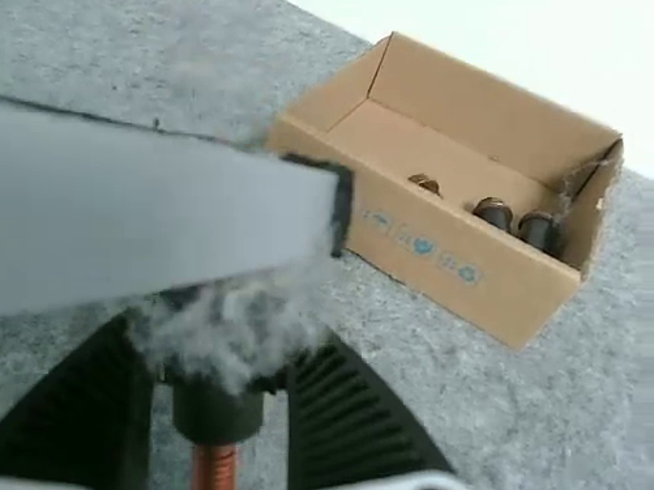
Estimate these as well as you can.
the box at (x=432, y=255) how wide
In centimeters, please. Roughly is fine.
about 15cm
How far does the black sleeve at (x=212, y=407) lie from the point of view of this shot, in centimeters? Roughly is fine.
about 11cm
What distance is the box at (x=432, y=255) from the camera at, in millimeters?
about 267mm
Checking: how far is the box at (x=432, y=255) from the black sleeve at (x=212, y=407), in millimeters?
about 181mm
